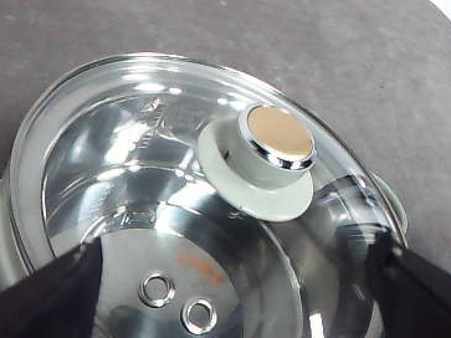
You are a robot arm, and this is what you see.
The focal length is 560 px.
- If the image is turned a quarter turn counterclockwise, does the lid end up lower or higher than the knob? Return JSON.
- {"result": "lower"}
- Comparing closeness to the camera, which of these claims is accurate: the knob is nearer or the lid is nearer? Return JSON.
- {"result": "the knob is nearer"}
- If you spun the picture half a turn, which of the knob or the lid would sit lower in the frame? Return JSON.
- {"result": "the knob"}
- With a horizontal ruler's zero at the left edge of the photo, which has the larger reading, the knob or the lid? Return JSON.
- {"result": "the knob"}
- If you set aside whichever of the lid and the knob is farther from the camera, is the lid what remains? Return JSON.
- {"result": "no"}
